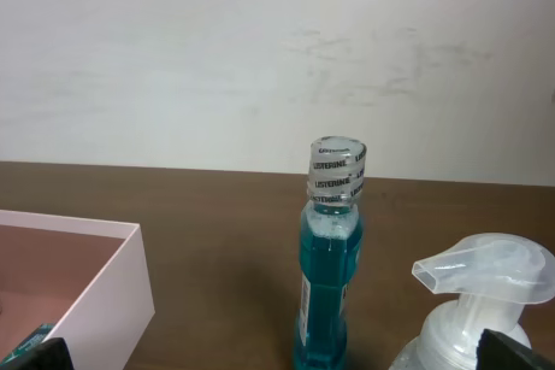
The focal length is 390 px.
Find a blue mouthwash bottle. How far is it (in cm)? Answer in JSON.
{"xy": [330, 218], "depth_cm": 21.7}
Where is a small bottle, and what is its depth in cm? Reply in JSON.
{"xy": [496, 269], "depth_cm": 13.8}
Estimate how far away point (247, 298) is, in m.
0.370
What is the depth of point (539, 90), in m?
0.518
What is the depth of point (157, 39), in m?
0.543
